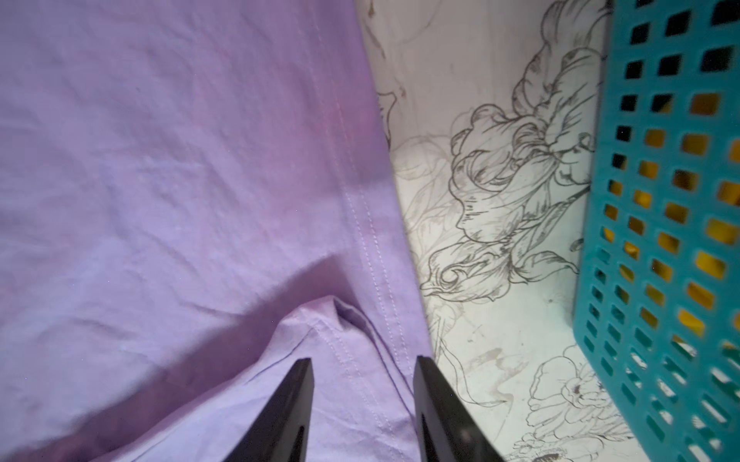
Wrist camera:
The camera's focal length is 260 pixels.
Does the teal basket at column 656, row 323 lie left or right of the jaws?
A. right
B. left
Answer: A.
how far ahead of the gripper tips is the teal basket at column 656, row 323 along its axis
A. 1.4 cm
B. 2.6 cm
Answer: A.
